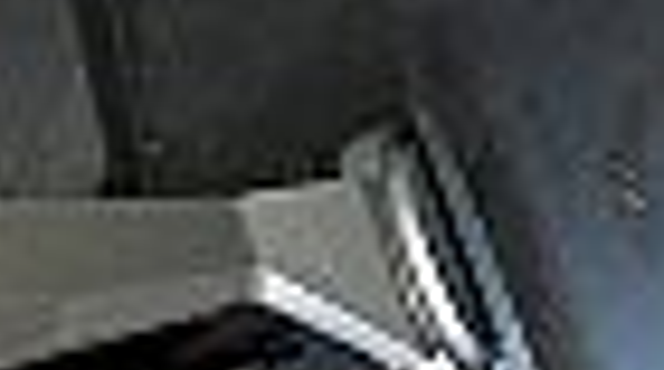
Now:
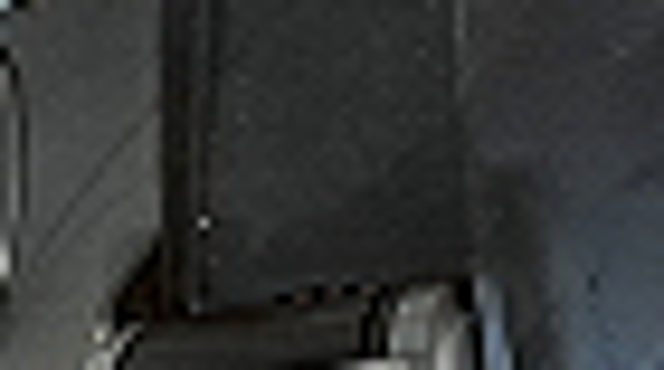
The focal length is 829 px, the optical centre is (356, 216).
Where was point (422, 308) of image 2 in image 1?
[368, 148]
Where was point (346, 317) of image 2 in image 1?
[297, 173]
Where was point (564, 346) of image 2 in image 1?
[515, 163]
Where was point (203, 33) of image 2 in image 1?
out of view
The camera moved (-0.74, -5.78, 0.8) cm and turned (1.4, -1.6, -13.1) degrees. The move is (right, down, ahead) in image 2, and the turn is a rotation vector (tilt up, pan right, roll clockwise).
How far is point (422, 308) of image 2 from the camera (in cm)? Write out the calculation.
Match in image 1: (368, 148)
Lens distortion: small
With the camera's turn undone = (368, 148) rotated by (-1.4, 1.6, 13.1) degrees = (404, 175)
Parallax in y = 175 - 308 = -133 px
Pixels from centre = 175 - 216 = -41 px
Depth = (focal length * move down - pixels from centre * move ahead) / parallax = (829 * (-5.78) - (-41) * 0.8) / (-133) = (-4791.62 - (-32.8)) / (-133) = -4758.82 / (-133) = 35.8 cm
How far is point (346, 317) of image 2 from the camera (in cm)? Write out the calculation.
Match in image 1: (297, 173)
Lens distortion: small
With the camera's turn undone = (297, 173) rotated by (-1.4, 1.6, 13.1) degrees = (329, 184)
Parallax in y = 184 - 317 = -133 px
Pixels from centre = 184 - 216 = -32 px
Depth = (focal length * move down - pixels from centre * move ahead) / parallax = (829 * (-5.78) - (-32) * 0.8) / (-133) = (-4791.62 - (-25.6)) / (-133) = -4766.02 / (-133) = 35.8 cm
